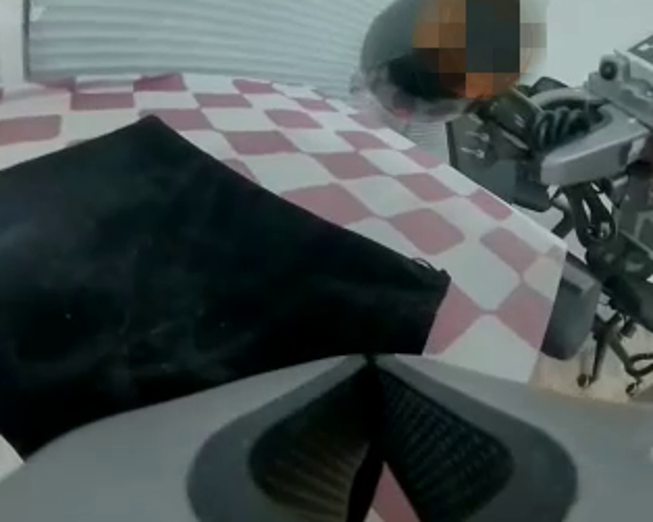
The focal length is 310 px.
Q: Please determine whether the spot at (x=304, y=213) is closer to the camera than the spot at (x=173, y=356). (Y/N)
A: N.
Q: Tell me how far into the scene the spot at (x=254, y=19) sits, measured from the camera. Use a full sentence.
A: From where the picture was taken, the spot at (x=254, y=19) is about 465 millimetres away.
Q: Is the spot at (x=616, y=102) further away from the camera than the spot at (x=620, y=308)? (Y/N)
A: N.
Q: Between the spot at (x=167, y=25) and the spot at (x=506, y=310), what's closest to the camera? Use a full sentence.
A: Looking at the spot at (x=167, y=25) and the spot at (x=506, y=310), the camera sits closer to the spot at (x=506, y=310).
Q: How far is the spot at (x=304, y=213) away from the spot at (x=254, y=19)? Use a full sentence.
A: Measured point to point, the spot at (x=304, y=213) and the spot at (x=254, y=19) are 453 millimetres apart.
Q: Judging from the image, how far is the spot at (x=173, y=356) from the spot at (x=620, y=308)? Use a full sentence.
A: The 3D distance between the spot at (x=173, y=356) and the spot at (x=620, y=308) comes to 1815 millimetres.
